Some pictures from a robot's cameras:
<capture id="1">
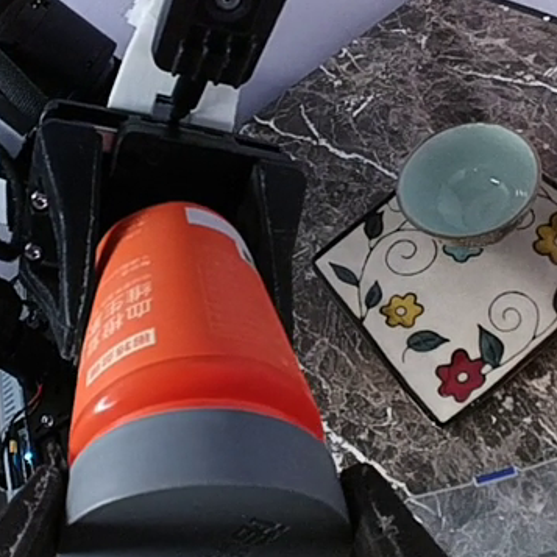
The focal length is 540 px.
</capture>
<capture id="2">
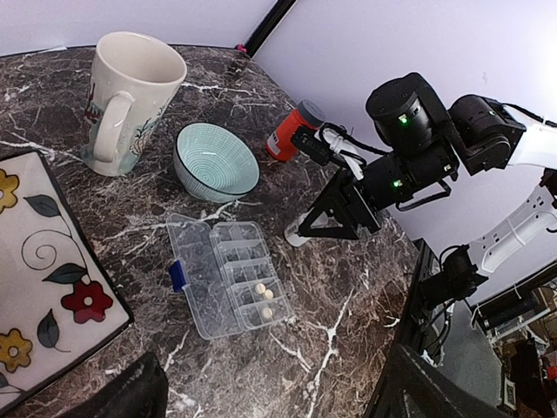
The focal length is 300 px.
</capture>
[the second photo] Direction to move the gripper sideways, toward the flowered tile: left.
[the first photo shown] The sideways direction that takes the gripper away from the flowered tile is left.
